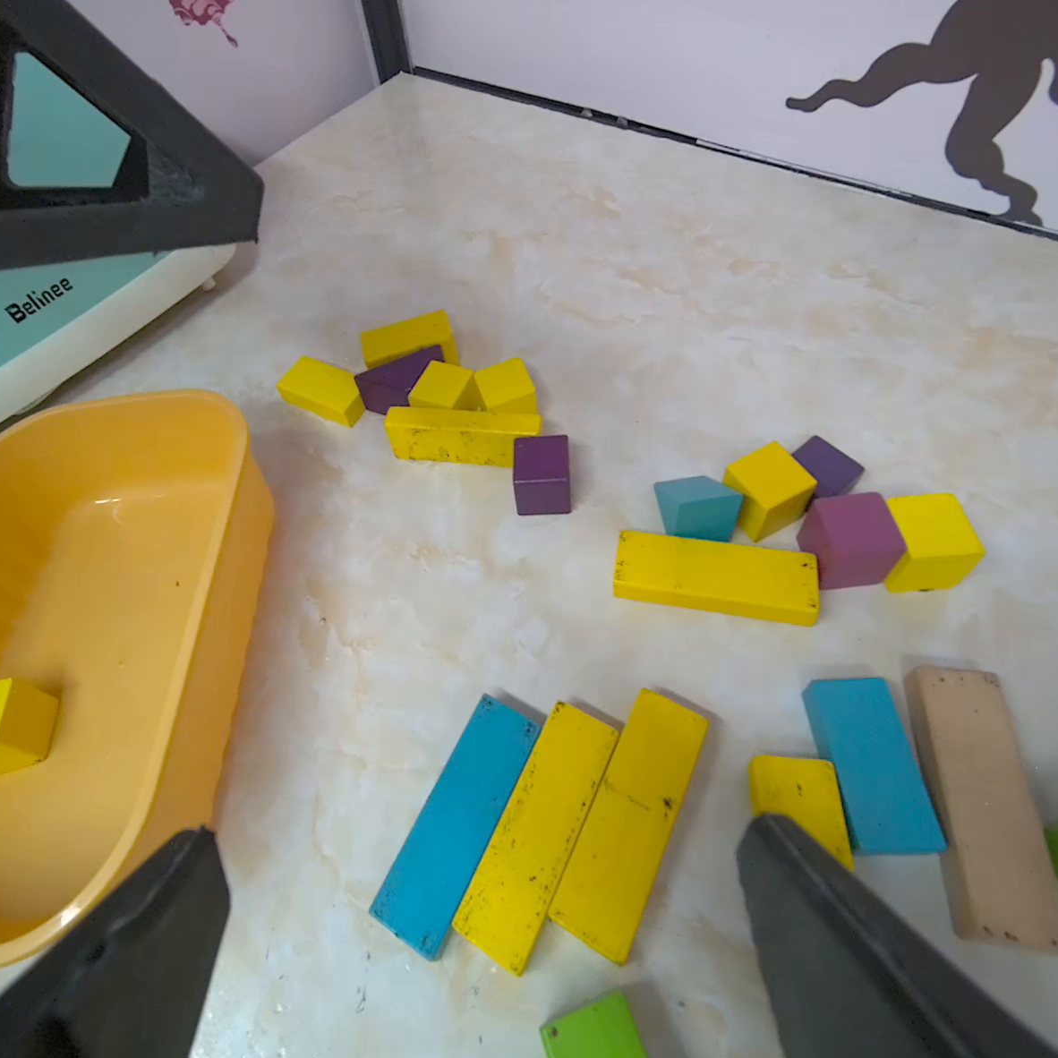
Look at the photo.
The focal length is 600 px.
what is distance of the long yellow bar near column 740, row 579 to the camera
1: 11.0in 2: 16.6in 3: 37.7in 4: 25.0in
1: 11.0in
How wide is the long yellow bar near column 740, row 579 where the fingers would close on it?
1: 1.2in 2: 0.3in 3: 0.6in 4: 0.1in
1: 1.2in
Tell me how long the long yellow bar near column 740, row 579 is, end to end.
1: 3.6in 2: 2.1in 3: 5.9in
1: 3.6in
Tell me which of the yellow block near column 514, row 885 and the purple block near column 848, row 531 is more distant from the lens.
1: the purple block 2: the yellow block
1: the purple block
Determine whether the yellow block near column 514, row 885 is narrower than 1.8in.
1: Yes 2: No
1: Yes
